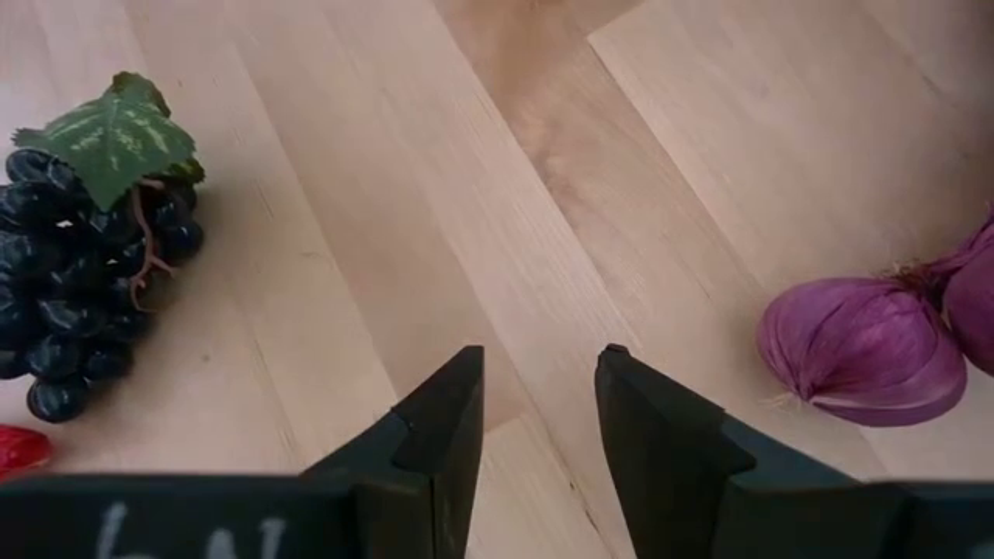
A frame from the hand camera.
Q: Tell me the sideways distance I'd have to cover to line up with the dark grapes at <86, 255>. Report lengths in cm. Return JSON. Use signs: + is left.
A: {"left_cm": 16.6}
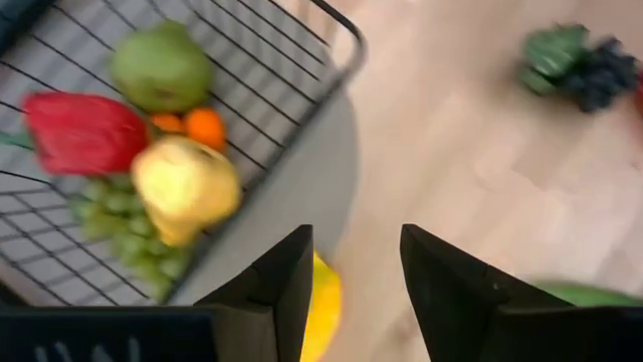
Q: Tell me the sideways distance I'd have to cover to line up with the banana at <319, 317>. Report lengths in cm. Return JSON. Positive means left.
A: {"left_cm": 1.5}
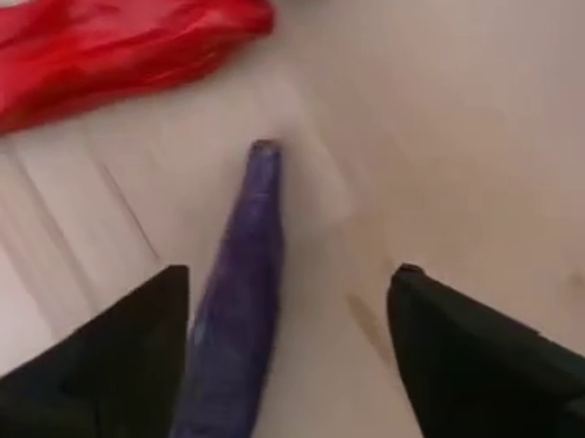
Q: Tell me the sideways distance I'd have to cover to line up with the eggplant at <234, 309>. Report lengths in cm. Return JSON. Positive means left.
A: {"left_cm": 1.4}
